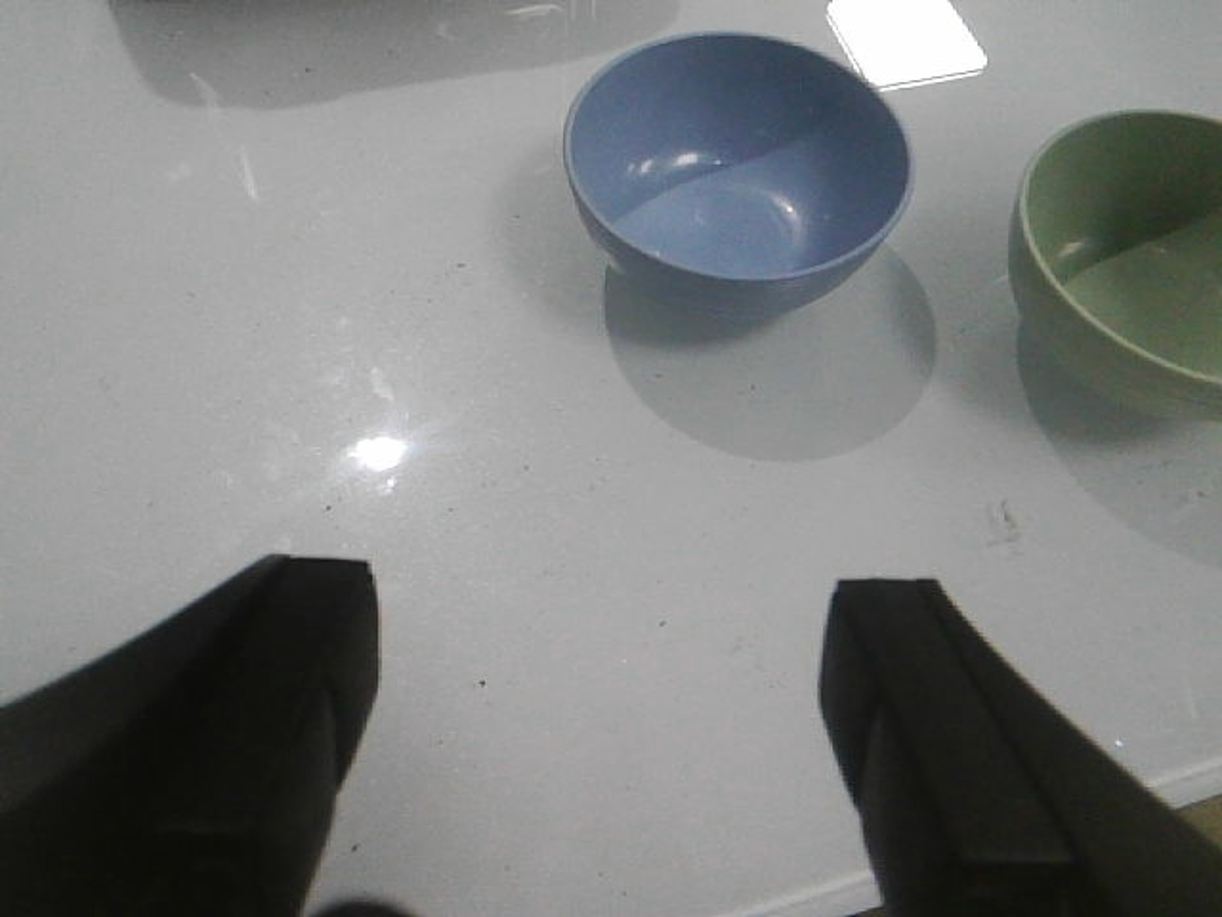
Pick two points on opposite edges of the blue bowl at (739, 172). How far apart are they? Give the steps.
Actual size ≈ 13.1 cm
Opposite edges: (569, 174), (909, 174)
Apparent size = 909 − 569 = 340 px
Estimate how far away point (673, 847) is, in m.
0.285
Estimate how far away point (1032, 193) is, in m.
0.365
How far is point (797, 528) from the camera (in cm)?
34.1
